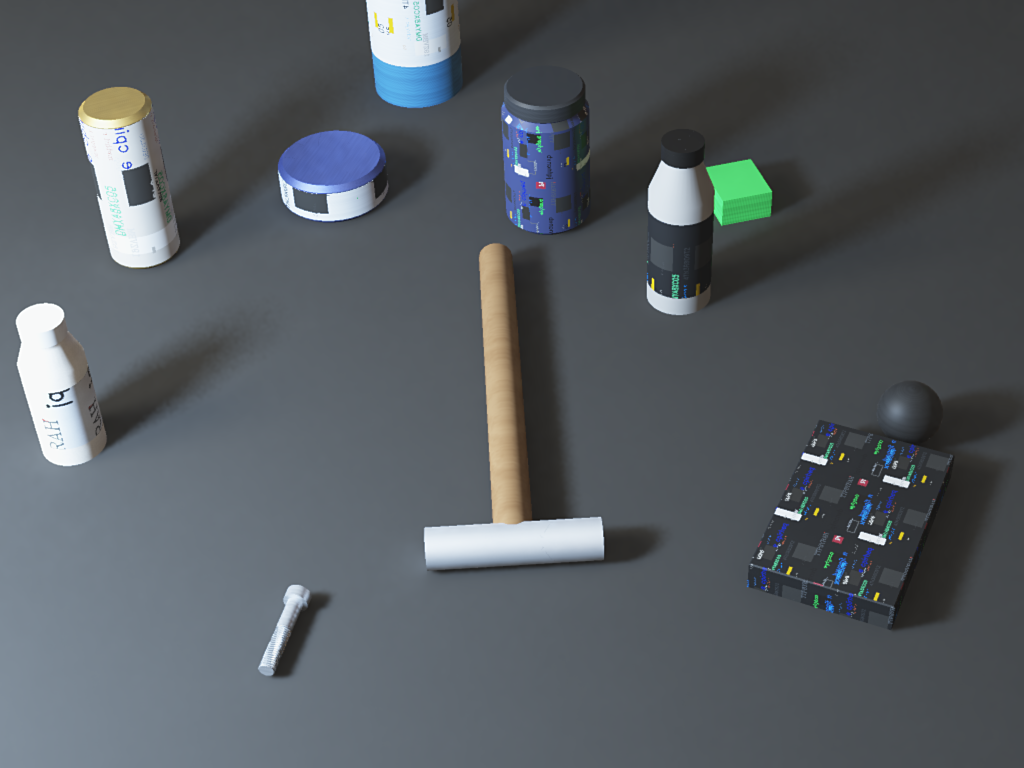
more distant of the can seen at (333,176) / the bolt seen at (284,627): can
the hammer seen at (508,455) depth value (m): 1.15
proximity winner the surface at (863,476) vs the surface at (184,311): surface at (863,476)
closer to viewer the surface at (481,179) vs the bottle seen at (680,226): bottle seen at (680,226)
